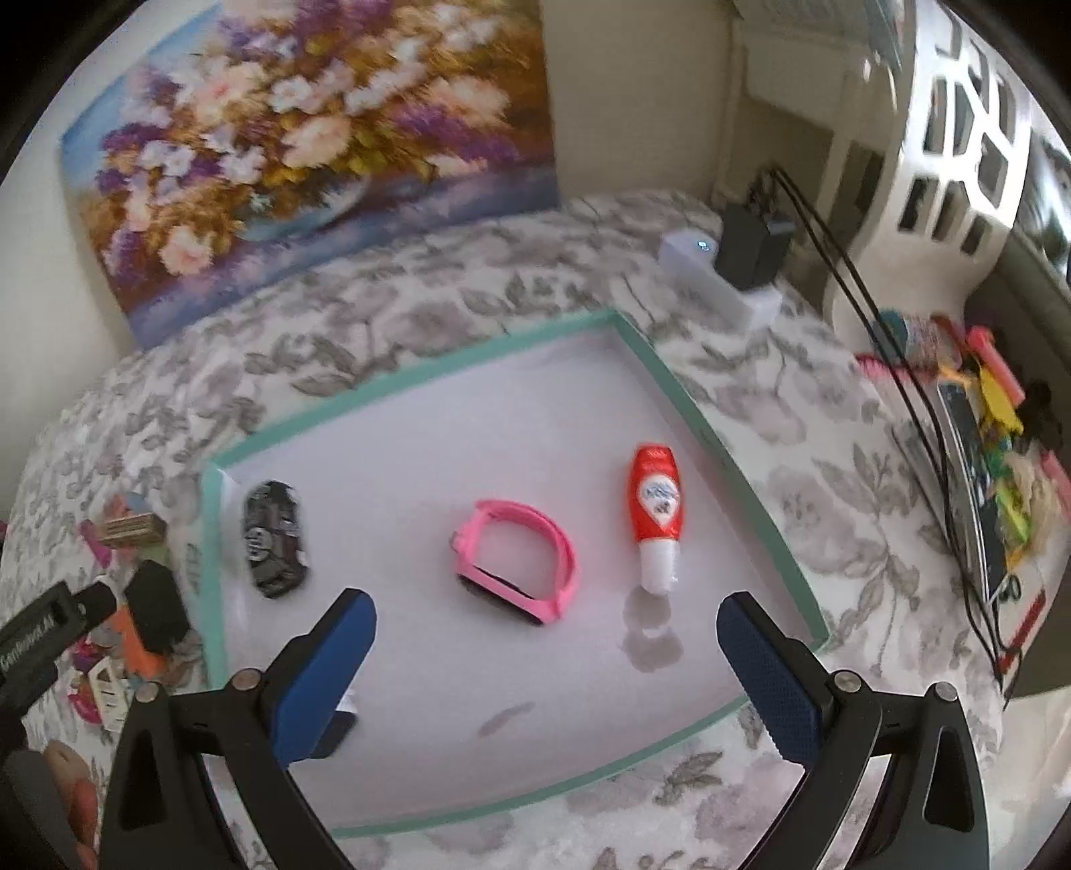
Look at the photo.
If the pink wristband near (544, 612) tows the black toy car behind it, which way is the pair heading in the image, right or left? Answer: right
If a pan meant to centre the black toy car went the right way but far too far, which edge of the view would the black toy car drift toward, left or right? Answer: right
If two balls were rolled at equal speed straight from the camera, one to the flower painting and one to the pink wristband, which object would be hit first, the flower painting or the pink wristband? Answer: the pink wristband
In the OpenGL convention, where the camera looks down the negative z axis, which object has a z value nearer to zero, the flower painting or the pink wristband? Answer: the pink wristband
